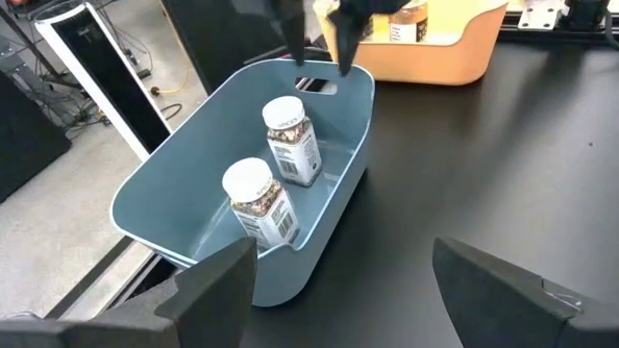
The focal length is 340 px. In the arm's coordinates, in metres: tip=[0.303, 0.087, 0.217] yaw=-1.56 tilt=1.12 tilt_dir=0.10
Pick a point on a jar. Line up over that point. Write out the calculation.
Jar: pixel (261, 202)
Going straight down, the gripper lands: below the image
Gap right in the image ≈ -0.086 m
Gap up in the image ≈ 0.149 m
Image right, in the arm's axes = (cos(yaw), sin(yaw)) = (cos(-1.56), sin(-1.56)) = (0.011, -1.000)
Image up, in the arm's axes = (-sin(yaw), cos(yaw)) = (1.000, 0.011)
Move = gap right × image right + gap up × image up = -0.086 × (0.011, -1.000) + 0.149 × (1.000, 0.011) = (0.148, 0.088) m
Goal = tip + move = (0.303, 0.087) + (0.148, 0.088) = (0.451, 0.175) m
Length of the move = √(0.148² + 0.088²) = 0.172 m
Lined up before the move (within 0.02 m)? 0.172 ≥ 0.02, so no
